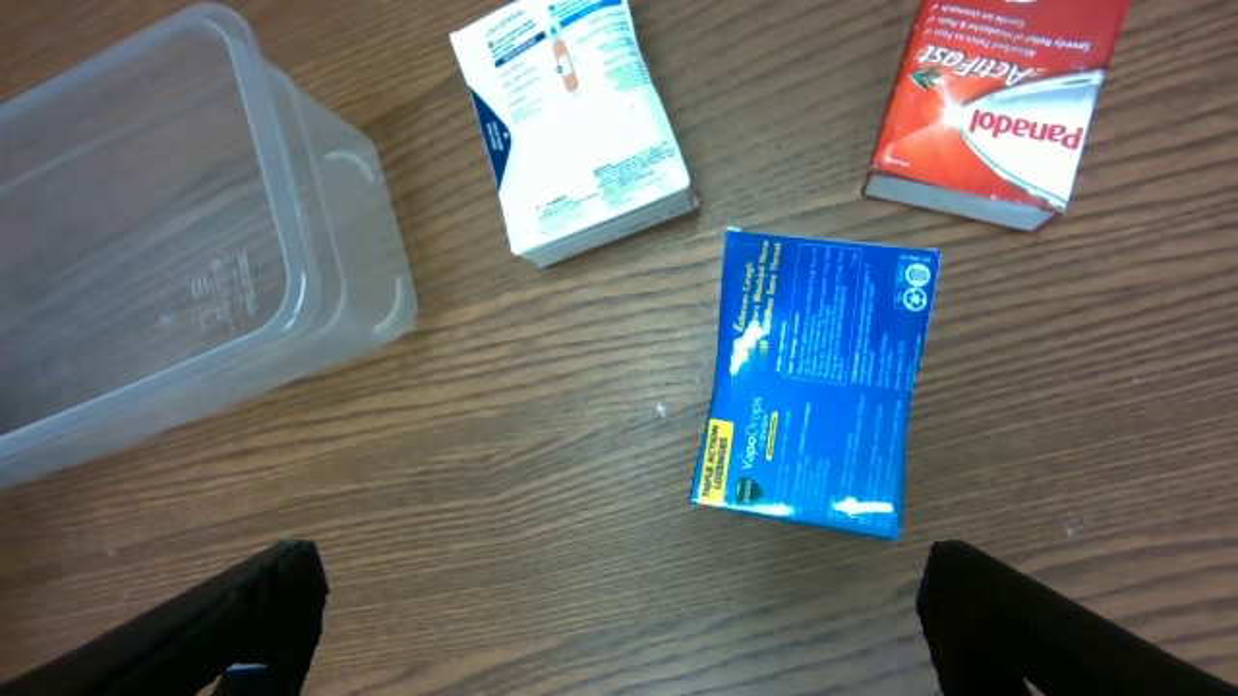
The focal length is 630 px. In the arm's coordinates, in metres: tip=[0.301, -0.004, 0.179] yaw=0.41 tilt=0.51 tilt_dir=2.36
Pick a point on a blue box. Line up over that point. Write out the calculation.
Blue box: at (823, 377)
Where the gripper would land: (694, 451)
Error right in the picture ≈ 0.048 m
Error up in the picture ≈ 0.029 m
Picture right, in the arm's axes = (cos(yaw), sin(yaw)) = (cos(0.41), sin(0.41)) = (0.917, 0.399)
Picture up, in the arm's axes = (-sin(yaw), cos(yaw)) = (-0.399, 0.917)
Move = error right · picture right + error up · picture up = 0.048 · (0.917, 0.399) + 0.029 · (-0.399, 0.917) = (0.032, 0.046) m
New position = tip + move = (0.301, -0.004) + (0.032, 0.046) = (0.333, 0.042) m
Distance to move = √(0.032² + 0.046²) = 0.056 m
Lined up already (within 0.02 m)? 0.056 ≥ 0.02, so no
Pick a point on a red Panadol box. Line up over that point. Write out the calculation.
Red Panadol box: at (997, 105)
Where the gripper would land: (694, 451)
Error right in the picture ≈ 0.112 m
Error up in the picture ≈ 0.132 m
Picture right, in the arm's axes = (cos(yaw), sin(yaw)) = (cos(0.41), sin(0.41)) = (0.917, 0.399)
Picture up, in the arm's axes = (-sin(yaw), cos(yaw)) = (-0.399, 0.917)
Move = error right · picture right + error up · picture up = 0.112 · (0.917, 0.399) + 0.132 · (-0.399, 0.917) = (0.050, 0.166) m
New position = tip + move = (0.301, -0.004) + (0.050, 0.166) = (0.351, 0.162) m
Distance to move = √(0.050² + 0.166²) = 0.173 m
Lined up already (within 0.02 m)? 0.173 ≥ 0.02, so no
